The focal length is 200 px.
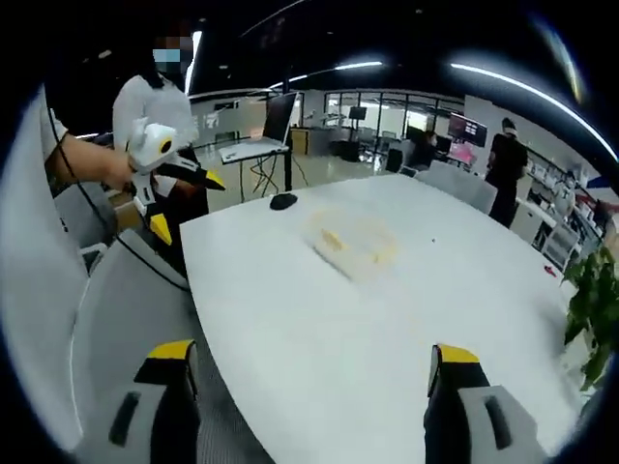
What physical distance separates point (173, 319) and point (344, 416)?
11.34 inches

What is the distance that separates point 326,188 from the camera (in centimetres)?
77.6

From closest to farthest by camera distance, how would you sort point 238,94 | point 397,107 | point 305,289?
1. point 305,289
2. point 397,107
3. point 238,94

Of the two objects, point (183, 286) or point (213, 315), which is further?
point (183, 286)

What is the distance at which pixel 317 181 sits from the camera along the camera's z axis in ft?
10.182

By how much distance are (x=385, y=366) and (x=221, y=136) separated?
20.778 ft

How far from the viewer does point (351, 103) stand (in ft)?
15.288

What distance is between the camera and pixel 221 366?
0.230 metres

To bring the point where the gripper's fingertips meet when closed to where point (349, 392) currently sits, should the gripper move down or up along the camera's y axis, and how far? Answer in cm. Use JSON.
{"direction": "down", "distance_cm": 13.4}

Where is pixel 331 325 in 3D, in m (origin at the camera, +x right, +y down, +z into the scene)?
(0.031, 0.123, 0.300)

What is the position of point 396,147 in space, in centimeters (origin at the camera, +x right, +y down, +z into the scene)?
(178.4, -208.7, 364.7)

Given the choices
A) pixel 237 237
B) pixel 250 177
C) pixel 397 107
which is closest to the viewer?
pixel 237 237

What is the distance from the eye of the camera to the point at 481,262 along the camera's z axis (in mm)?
428

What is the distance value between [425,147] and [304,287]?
2908mm

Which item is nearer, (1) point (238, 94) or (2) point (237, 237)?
(2) point (237, 237)

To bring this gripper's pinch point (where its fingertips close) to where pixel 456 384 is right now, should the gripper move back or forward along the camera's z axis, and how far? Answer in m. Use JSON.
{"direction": "back", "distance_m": 0.076}

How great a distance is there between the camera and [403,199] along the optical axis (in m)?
0.739

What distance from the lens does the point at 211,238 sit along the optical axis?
0.484m

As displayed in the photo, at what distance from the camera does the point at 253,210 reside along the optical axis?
0.612 meters

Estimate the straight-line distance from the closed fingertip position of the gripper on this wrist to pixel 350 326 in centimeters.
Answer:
19.1

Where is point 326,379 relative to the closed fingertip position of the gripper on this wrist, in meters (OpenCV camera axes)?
(0.009, 0.120, 0.100)

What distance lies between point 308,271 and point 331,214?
255 mm

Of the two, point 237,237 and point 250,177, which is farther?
point 250,177

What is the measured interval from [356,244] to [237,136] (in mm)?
5997

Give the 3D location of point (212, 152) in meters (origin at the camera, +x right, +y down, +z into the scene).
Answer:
(-2.677, -2.563, 4.627)

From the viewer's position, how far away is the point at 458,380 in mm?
53

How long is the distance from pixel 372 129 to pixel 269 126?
4984mm
